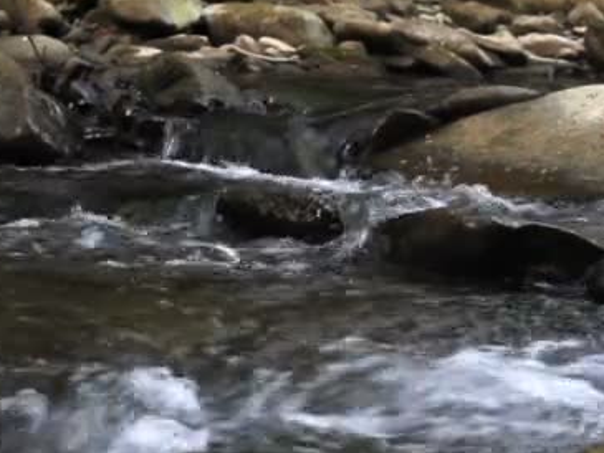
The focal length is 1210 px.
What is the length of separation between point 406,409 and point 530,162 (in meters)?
3.49

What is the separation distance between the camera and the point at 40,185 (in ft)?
22.5

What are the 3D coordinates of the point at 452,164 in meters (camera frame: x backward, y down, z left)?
(-7.41, -0.38, -0.91)

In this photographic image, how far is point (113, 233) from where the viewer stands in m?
6.17

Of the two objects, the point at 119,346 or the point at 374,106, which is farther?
the point at 374,106

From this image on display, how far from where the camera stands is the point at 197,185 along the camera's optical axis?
7.12m

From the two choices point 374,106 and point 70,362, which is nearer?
point 70,362

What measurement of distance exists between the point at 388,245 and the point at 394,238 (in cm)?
5

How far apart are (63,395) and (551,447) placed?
1.55m

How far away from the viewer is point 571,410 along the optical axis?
13.1 ft

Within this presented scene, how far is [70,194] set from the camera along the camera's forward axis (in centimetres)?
678

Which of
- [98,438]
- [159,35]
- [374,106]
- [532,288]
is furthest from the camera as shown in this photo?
[159,35]

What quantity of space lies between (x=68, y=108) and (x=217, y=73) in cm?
141

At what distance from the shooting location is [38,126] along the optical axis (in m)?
7.44

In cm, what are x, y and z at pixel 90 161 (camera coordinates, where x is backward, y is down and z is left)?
(-759, -41, 134)

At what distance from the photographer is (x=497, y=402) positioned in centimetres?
407

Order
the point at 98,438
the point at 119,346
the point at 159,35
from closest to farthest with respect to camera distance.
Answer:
the point at 98,438 < the point at 119,346 < the point at 159,35

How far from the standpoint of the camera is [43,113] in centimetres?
766

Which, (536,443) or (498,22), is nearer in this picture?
(536,443)

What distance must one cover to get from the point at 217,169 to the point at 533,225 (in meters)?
2.74

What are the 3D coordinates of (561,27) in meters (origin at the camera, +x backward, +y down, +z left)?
(-13.72, -2.24, -2.91)

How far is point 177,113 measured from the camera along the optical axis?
8435 mm

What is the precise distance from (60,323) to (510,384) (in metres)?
1.70
